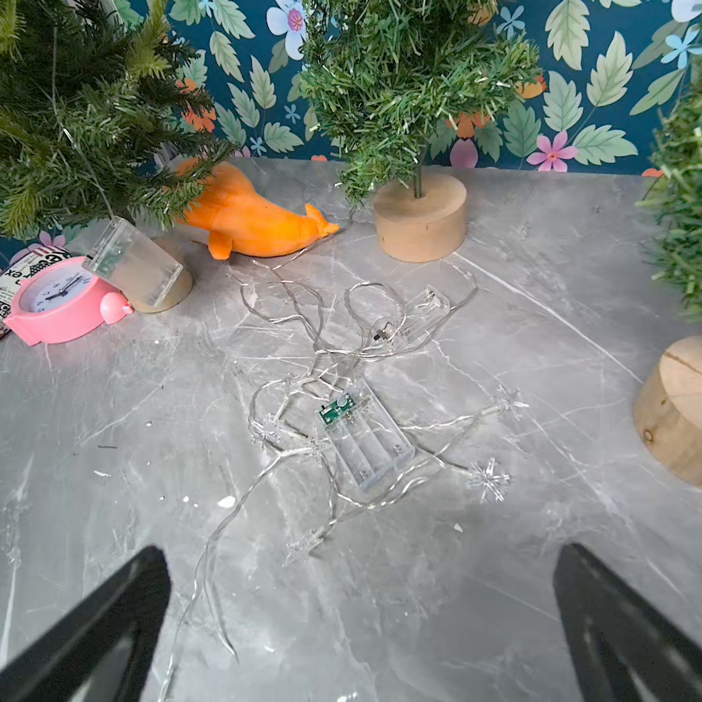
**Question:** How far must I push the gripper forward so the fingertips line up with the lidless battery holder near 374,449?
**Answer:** around 187 millimeters

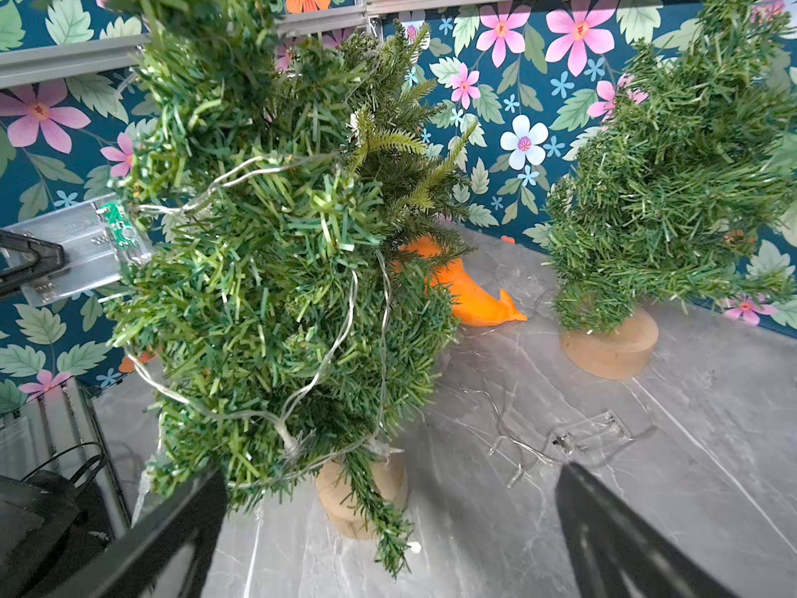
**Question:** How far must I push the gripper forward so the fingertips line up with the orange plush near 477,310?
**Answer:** around 381 millimeters

